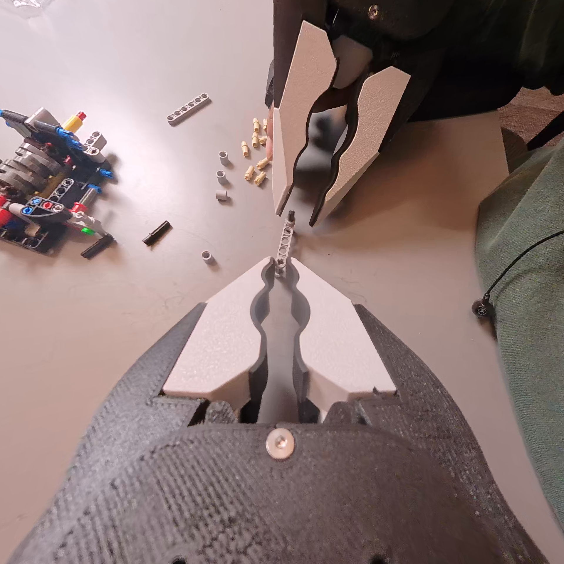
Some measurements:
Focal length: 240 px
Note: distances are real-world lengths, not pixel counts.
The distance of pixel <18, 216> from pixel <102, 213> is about 4.6cm.
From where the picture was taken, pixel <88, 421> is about 14.3cm away.
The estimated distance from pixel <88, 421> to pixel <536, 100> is 238.6cm.
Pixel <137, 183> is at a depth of 19.5cm.
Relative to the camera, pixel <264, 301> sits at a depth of 10.4cm.
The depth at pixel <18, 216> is 15.9cm.
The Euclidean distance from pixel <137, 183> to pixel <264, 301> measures 17.0cm.
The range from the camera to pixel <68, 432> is 14.0cm.
